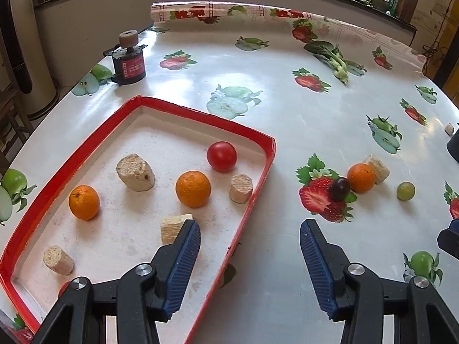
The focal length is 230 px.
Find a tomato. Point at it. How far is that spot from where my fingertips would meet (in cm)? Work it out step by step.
Where the fingertips would meet: pixel (248, 225), depth ≈ 13.1 cm
Tomato: pixel (222, 156), depth ≈ 24.0 cm
Ahead = object depth − fingertip depth = 24.0 − 13.1 = 10.9 cm
Right of the fingertips ≈ -2.8 cm
Down from the fingertips ≈ -4.3 cm
Total distance = √(ahead² + right² + down²) = √(10.9² + (-2.8)² + (-4.3)²) = 12.0 cm
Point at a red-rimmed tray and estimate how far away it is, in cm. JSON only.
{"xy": [73, 159], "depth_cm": 21.0}
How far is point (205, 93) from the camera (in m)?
0.355
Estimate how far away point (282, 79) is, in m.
0.412
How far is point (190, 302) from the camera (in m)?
0.163
